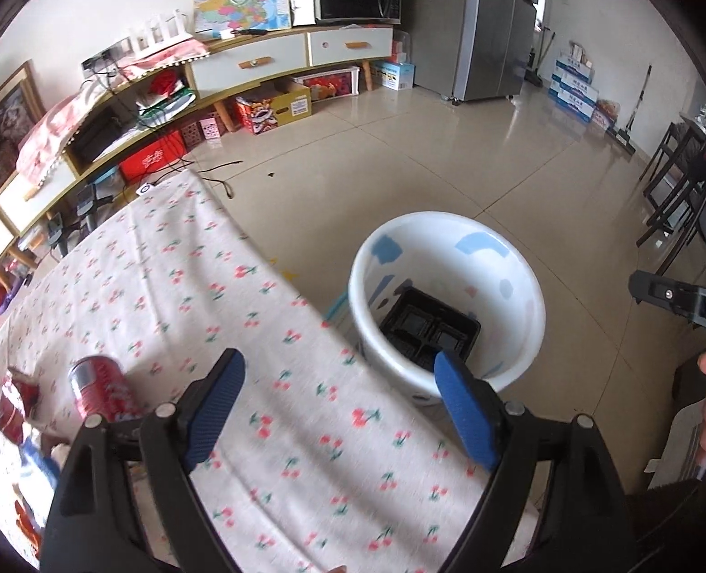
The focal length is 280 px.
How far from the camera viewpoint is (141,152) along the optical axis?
74.4 centimetres

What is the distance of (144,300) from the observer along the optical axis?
0.655ft

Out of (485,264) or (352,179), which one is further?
(352,179)

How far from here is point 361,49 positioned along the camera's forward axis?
93.1 cm

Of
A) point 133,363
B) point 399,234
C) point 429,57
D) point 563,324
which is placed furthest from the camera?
point 429,57

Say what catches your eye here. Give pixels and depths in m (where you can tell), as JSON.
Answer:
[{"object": "black tray", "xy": [430, 329], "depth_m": 0.357}, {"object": "red can", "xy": [101, 391]}, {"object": "white bin", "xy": [446, 307], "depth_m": 0.353}]

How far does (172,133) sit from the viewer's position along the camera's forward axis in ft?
2.60

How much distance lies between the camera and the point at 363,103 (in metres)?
1.10

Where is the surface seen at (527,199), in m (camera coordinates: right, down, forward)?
(0.595, -0.289, 0.779)

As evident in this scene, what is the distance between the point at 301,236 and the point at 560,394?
0.72 metres

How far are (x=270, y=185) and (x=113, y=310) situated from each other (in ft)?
2.14

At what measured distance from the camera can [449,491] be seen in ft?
0.45

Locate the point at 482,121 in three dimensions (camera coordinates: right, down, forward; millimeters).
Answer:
(643, -794, 1081)

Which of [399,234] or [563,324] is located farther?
[563,324]

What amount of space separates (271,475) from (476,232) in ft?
0.96

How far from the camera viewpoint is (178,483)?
0.04 metres

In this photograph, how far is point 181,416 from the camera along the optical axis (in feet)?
0.20

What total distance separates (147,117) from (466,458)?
114.0 centimetres
